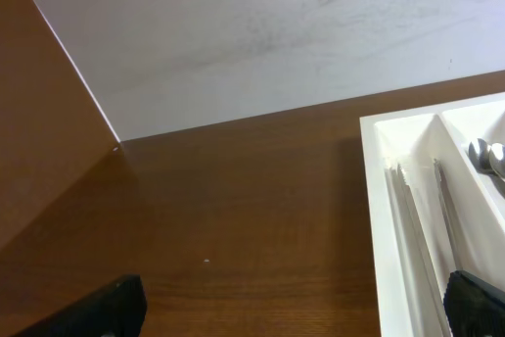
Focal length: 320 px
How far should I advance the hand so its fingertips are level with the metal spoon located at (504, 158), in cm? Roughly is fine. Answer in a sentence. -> Only counting the approach direction, the metal spoon located at (504, 158) is forward of the fingertip plane by 25 centimetres.
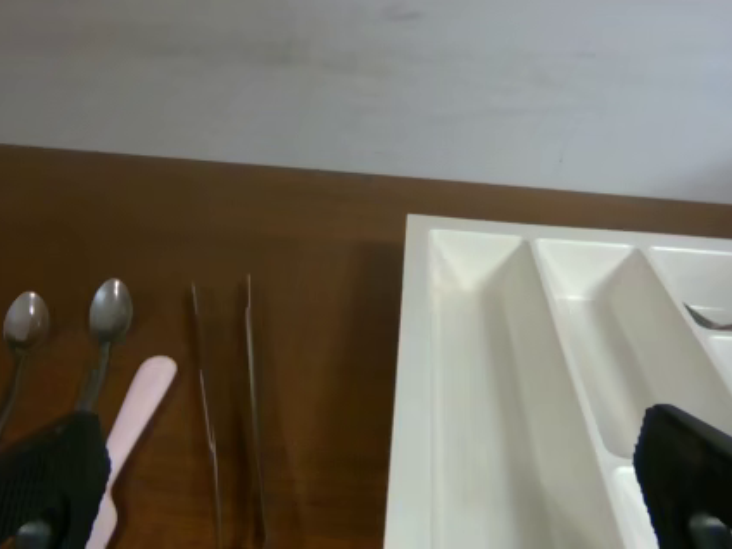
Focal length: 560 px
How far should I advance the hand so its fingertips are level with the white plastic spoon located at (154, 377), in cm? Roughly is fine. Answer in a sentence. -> Only counting the approach direction, the white plastic spoon located at (154, 377) is forward of the fingertip plane by 19 centimetres.
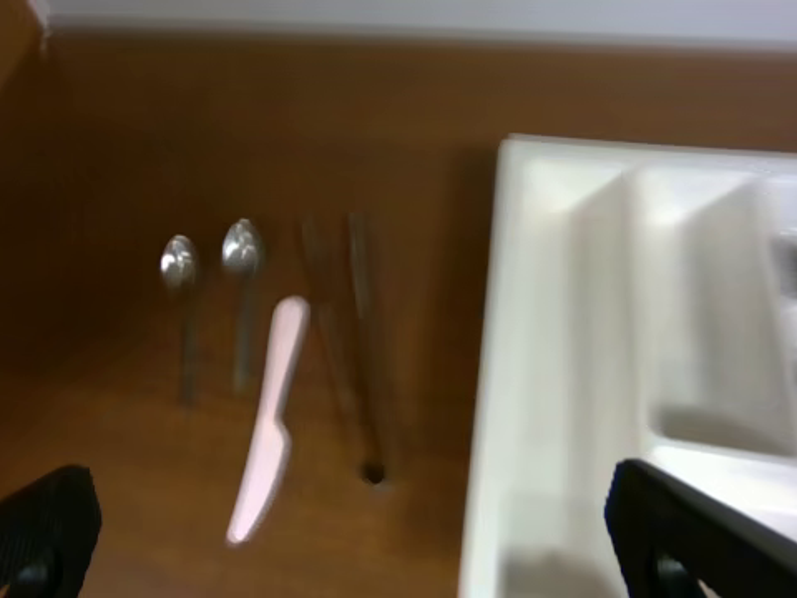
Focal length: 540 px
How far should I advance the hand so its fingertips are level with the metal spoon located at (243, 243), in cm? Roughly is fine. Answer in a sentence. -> Only counting the approach direction, the metal spoon located at (243, 243) is forward of the fingertip plane by 34 centimetres.
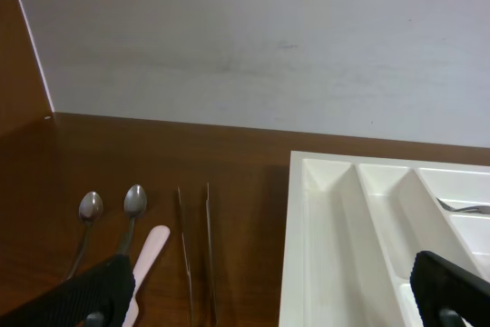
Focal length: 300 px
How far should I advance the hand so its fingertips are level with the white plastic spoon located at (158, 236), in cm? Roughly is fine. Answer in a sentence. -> Only counting the approach direction, the white plastic spoon located at (158, 236) is forward of the fingertip plane by 19 centimetres.
